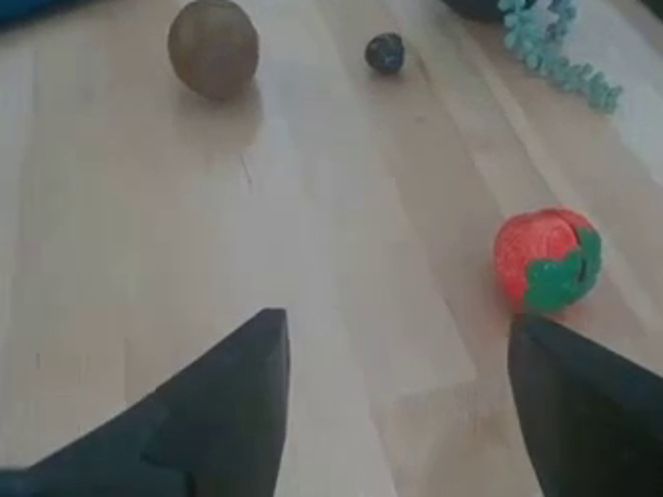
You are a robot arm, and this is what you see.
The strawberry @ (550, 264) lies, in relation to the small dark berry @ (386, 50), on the right side of it in the image.
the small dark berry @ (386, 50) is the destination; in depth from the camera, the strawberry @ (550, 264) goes farther
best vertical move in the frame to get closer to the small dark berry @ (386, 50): up
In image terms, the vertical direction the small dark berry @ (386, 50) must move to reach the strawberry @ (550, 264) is down.
